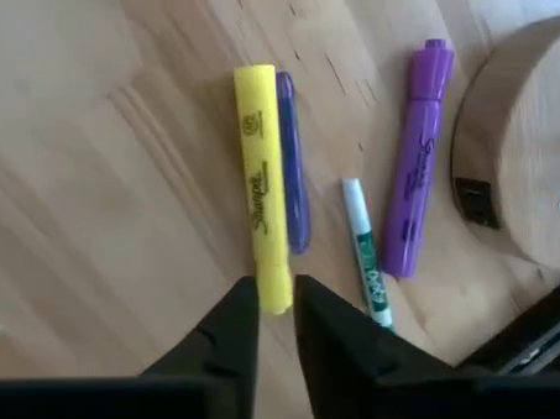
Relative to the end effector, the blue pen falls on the right.
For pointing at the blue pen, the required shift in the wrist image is up.
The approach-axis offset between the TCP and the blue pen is 10 centimeters.
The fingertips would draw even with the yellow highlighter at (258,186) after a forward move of 9 centimeters.
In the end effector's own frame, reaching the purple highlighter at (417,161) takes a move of 8 centimeters right, 1 centimeter up and 11 centimeters forward.
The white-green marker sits 13 centimeters from the gripper's fingertips.
